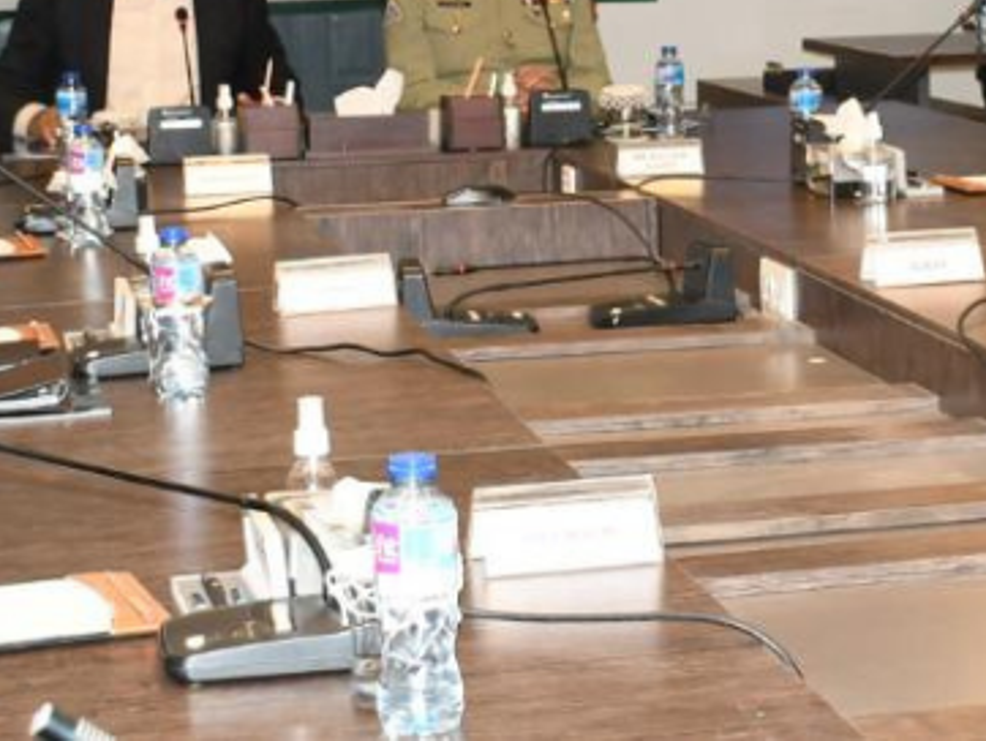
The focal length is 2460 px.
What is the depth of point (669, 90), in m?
5.010
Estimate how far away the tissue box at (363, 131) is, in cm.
485.2
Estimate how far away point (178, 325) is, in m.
2.602
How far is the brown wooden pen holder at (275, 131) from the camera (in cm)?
479.7
